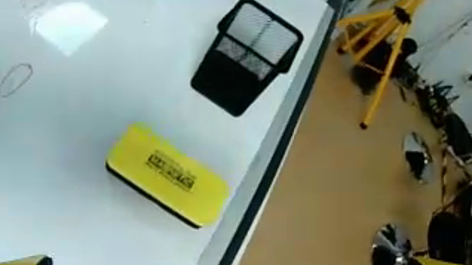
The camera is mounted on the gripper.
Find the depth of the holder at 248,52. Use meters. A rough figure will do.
0.29 meters
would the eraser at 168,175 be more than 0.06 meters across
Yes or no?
No
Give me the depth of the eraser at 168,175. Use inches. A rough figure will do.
11 inches
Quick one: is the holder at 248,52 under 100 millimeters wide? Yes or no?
Yes
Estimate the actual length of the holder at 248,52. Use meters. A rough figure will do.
0.12 meters
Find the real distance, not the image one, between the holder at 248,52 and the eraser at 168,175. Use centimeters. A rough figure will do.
13 centimeters
